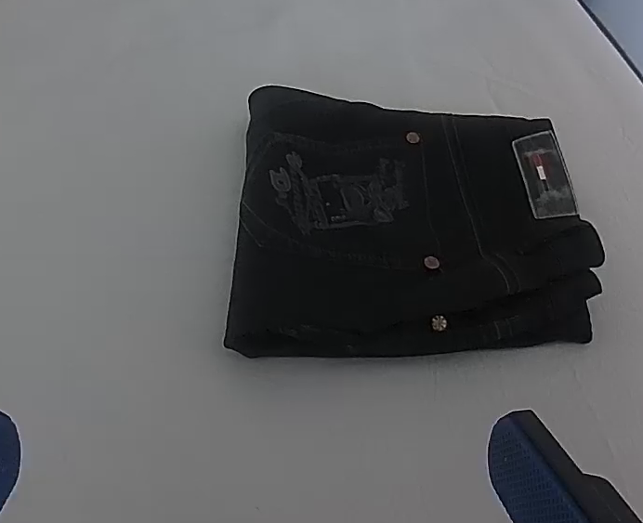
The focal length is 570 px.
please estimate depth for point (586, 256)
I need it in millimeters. Approx. 358 mm.
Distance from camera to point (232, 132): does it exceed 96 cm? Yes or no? No.
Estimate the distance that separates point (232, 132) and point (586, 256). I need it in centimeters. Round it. Approx. 30 cm.
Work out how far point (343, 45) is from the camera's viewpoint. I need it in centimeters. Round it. Approx. 59 cm.
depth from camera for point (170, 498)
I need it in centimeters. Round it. Approx. 27 cm.
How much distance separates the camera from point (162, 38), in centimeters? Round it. Approx. 58 cm.
